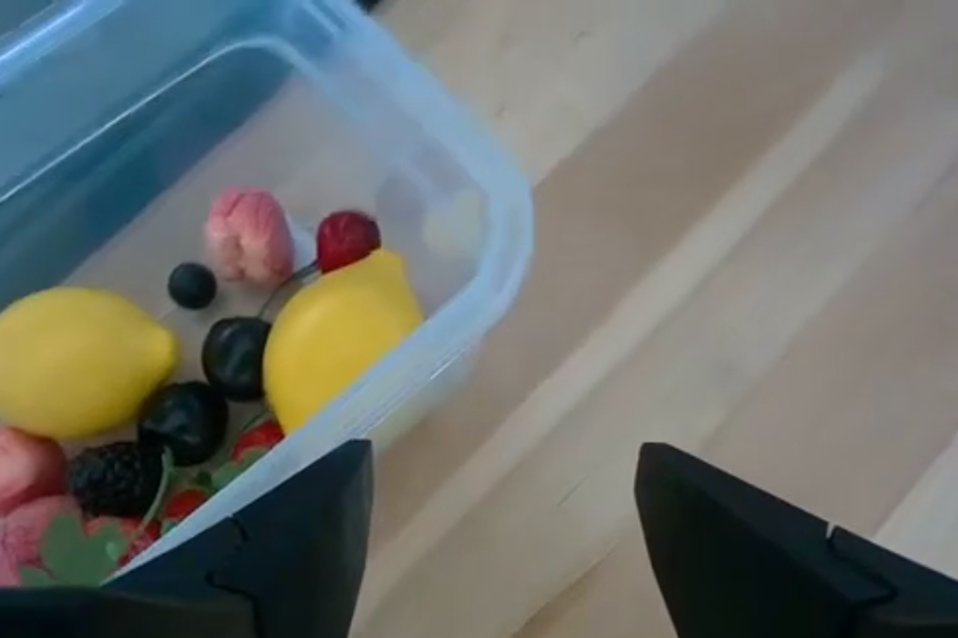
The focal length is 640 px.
(1) If the items were listed from top to bottom as they appear in the image, would the tupperware come after the dark berry at (111, 471)?
Solution: no
(2) Taking the top-left corner as the origin, which would have the minimum y pixel coordinate, the dark berry at (111, 471) or the red berry at (348, 238)?
Solution: the red berry
(3) Does a leftward nudge carry the dark berry at (111, 471) away from the centre or toward the centre of the image?
Solution: away from the centre
(4) When the tupperware is pulled away from the red berry at (348, 238), which side of the tupperware goes last, right or left?
Solution: right
(5) To help a person at the camera spot the tupperware, should I tell them it's left or right of the red berry at (348, 238)?
Solution: left
(6) If a marble started at the dark berry at (111, 471) and rolled straight toward the right edge of the photo, would it cross the photo's centre line?
Solution: yes
